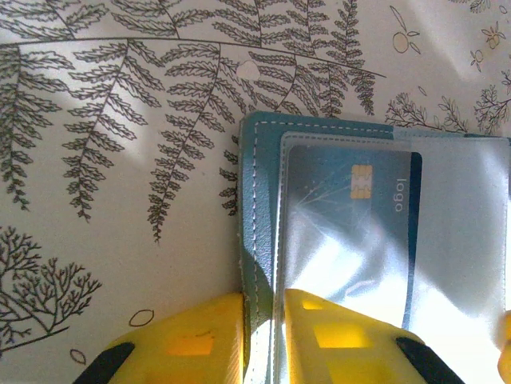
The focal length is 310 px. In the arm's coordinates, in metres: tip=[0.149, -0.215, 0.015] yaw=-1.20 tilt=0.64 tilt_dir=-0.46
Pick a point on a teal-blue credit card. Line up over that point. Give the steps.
Teal-blue credit card: at (351, 208)
Where the gripper would land: (264, 306)
Gap right in the image ~ 0.029 m
Gap up in the image ~ 0.028 m
Image right, in the arm's axes = (cos(yaw), sin(yaw)) = (cos(-1.20), sin(-1.20)) = (0.362, -0.932)
Image up, in the arm's axes = (-sin(yaw), cos(yaw)) = (0.932, 0.362)
Move = gap right * image right + gap up * image up = 0.029 * (0.362, -0.932) + 0.028 * (0.932, 0.362) = (0.037, -0.017) m
New position = tip + move = (0.149, -0.215) + (0.037, -0.017) = (0.186, -0.232) m
Length of the move = sqrt(0.037**2 + (-0.017)**2) = 0.041 m
Lined up to begin with (within 0.02 m)? 0.041 >= 0.02, so no
